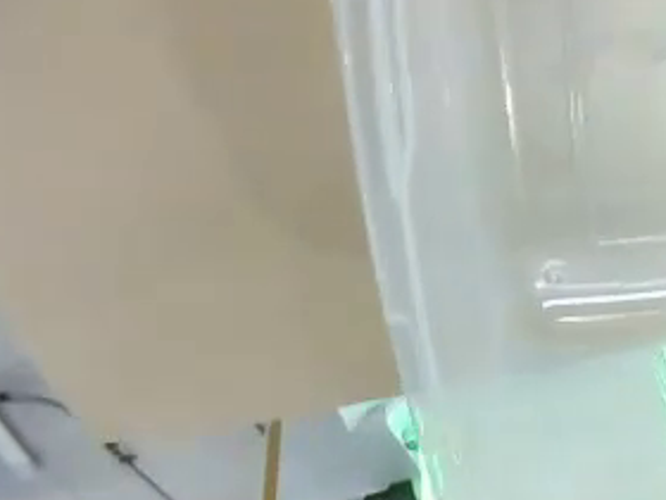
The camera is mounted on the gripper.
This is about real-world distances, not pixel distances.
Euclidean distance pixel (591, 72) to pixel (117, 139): 5.2 inches
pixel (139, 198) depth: 10.0 inches
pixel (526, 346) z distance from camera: 11.0 inches
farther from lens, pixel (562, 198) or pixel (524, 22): pixel (562, 198)
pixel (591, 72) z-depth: 8.7 inches
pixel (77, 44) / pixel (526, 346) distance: 6.7 inches
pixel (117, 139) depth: 9.5 inches
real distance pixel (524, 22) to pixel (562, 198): 2.3 inches
